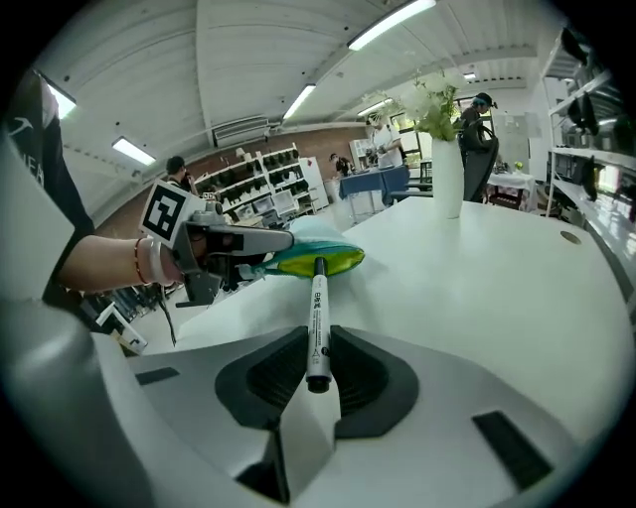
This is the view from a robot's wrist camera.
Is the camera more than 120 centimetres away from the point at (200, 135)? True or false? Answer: true
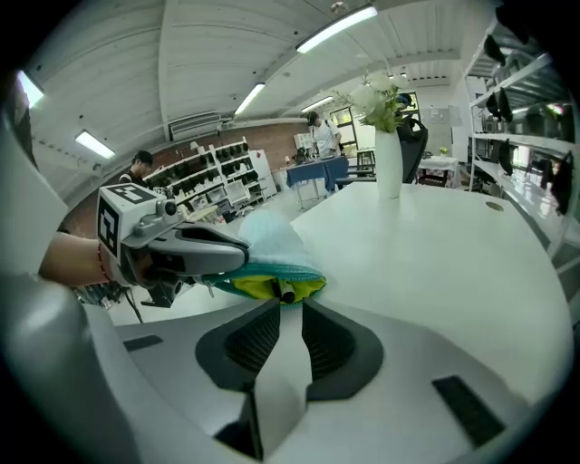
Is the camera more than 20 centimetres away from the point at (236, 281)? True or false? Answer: false
